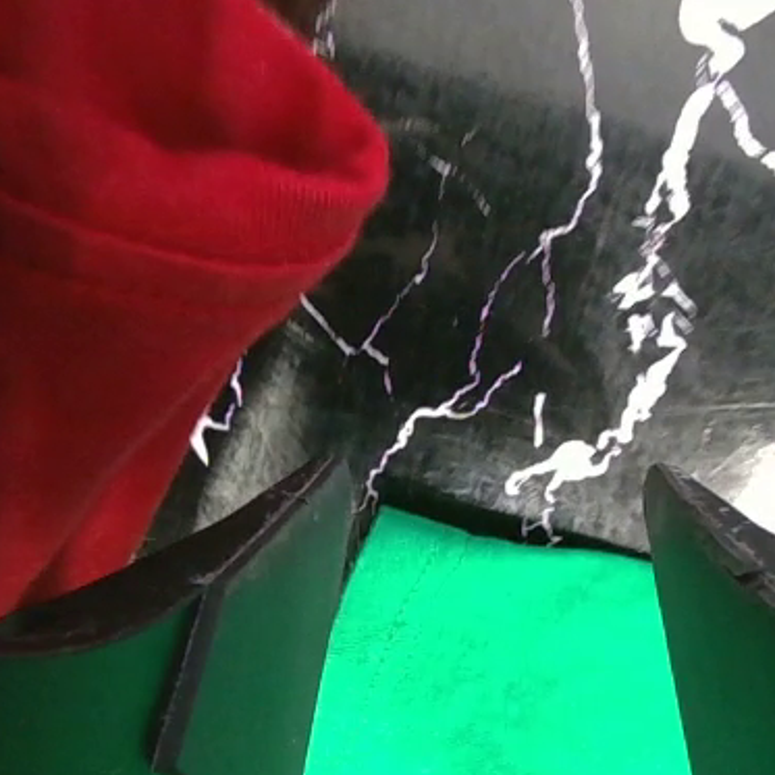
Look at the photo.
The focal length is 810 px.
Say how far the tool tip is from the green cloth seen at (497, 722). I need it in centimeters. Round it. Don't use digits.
seven centimetres
